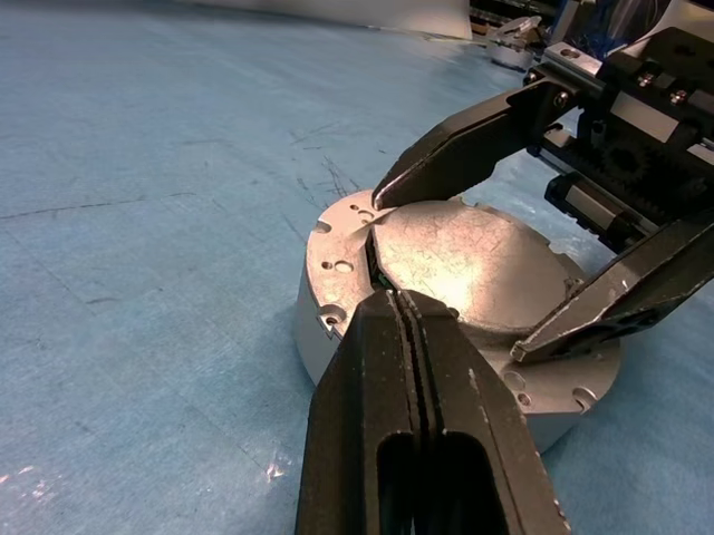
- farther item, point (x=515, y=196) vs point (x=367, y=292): point (x=515, y=196)
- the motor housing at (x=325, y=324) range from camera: 106 millimeters
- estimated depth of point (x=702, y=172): 123 millimeters
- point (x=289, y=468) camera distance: 107 millimeters
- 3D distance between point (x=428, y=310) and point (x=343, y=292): 33 millimeters
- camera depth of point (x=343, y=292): 114 millimeters
